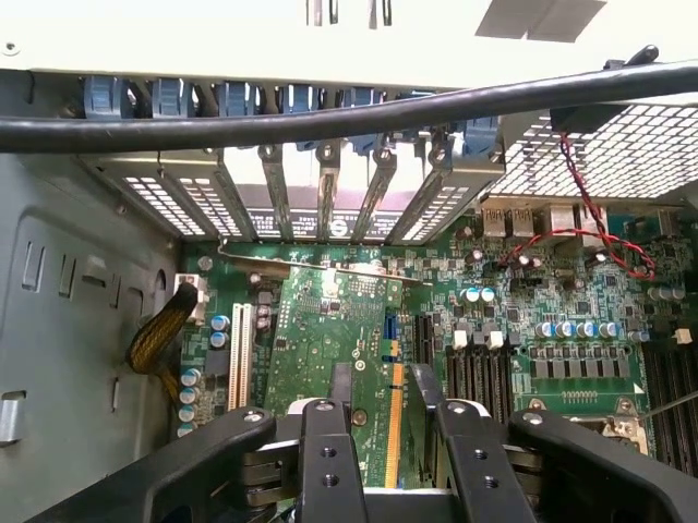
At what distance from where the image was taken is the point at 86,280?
0.506 ft

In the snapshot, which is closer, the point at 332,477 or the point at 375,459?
the point at 332,477

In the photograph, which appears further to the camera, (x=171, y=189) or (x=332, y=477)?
(x=171, y=189)

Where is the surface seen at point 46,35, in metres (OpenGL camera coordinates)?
(-0.075, 0.058, -0.106)

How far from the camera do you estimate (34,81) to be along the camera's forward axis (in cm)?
12.1

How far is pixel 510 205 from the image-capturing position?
0.248 m

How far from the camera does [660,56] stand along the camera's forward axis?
12.2 centimetres

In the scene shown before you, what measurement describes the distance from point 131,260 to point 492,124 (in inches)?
6.35

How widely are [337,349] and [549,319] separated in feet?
0.426

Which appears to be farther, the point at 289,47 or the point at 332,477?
the point at 289,47

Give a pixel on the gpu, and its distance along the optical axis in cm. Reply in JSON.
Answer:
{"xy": [327, 338], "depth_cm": 24.1}

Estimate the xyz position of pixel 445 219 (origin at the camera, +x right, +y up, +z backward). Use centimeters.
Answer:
(4.8, 2.3, -21.0)

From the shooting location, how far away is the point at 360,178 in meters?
0.166

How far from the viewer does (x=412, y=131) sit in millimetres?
151

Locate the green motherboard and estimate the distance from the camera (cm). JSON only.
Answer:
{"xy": [525, 293], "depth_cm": 26.1}

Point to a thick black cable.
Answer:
(327, 119)

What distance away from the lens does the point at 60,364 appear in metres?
0.139

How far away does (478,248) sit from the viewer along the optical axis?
0.854 feet

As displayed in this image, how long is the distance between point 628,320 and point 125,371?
28.3 cm

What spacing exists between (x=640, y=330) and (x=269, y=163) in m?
0.248
